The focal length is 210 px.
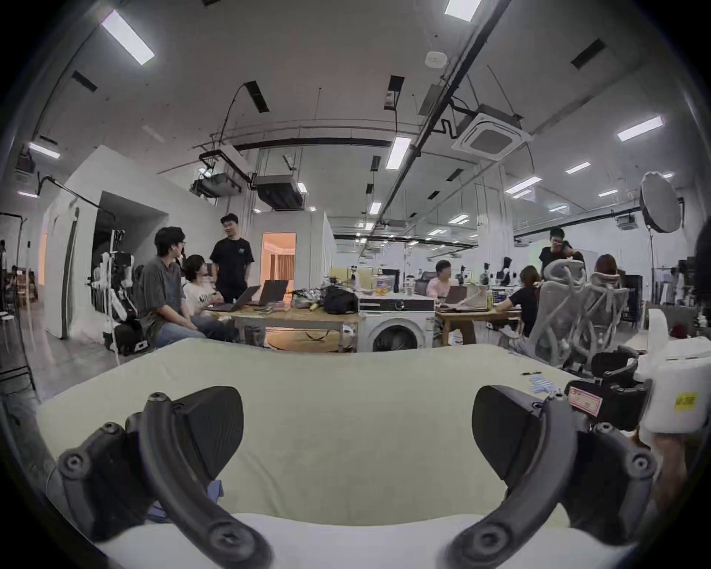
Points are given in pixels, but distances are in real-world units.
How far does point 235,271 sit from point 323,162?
605.7cm

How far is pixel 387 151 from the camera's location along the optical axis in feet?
19.737

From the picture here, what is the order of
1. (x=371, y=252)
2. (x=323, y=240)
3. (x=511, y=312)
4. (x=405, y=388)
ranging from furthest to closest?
(x=371, y=252), (x=323, y=240), (x=511, y=312), (x=405, y=388)

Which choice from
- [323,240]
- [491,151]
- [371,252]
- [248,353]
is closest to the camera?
[248,353]

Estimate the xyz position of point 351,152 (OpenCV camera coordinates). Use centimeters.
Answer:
(-14.1, -439.9, 608.6)

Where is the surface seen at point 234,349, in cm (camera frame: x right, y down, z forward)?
(-66.3, 35.4, 99.8)

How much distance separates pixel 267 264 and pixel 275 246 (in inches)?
24.91

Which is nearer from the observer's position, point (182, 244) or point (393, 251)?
point (182, 244)

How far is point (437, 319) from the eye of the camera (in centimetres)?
152.8

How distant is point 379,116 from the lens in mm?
4294

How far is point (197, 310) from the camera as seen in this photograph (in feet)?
5.136

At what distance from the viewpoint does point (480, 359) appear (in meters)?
0.966

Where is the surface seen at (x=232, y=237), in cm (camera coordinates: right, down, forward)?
(-149.5, -58.3, 224.4)

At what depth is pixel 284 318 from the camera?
1.241 m

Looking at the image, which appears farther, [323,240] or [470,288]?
[323,240]

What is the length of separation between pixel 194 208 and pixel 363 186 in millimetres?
6490

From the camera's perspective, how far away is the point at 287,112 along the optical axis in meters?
4.058

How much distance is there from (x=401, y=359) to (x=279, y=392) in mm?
649

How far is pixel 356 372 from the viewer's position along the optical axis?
87.8 centimetres

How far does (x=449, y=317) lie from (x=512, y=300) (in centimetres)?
61.4

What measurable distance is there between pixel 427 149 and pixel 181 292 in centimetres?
715.6

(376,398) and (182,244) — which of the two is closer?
(376,398)

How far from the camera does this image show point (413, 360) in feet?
3.360
